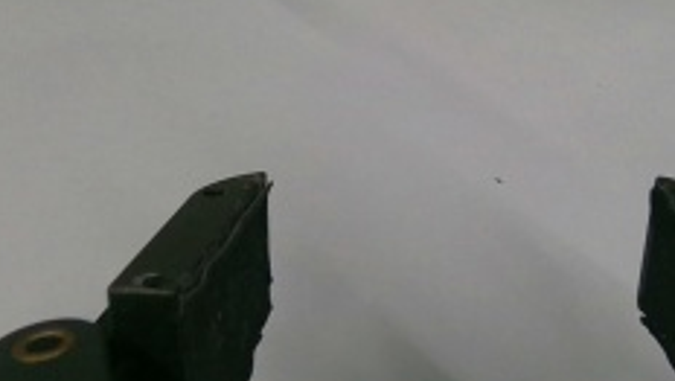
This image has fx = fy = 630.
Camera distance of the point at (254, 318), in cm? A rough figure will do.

Estimated at 9 centimeters.

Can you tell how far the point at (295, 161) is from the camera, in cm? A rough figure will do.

I'd say 17 centimeters.

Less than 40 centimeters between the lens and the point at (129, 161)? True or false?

true

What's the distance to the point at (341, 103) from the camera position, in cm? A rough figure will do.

I'd say 18 centimeters.

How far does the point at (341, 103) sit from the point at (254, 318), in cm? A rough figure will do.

I'd say 10 centimeters.

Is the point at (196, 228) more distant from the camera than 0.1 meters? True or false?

false

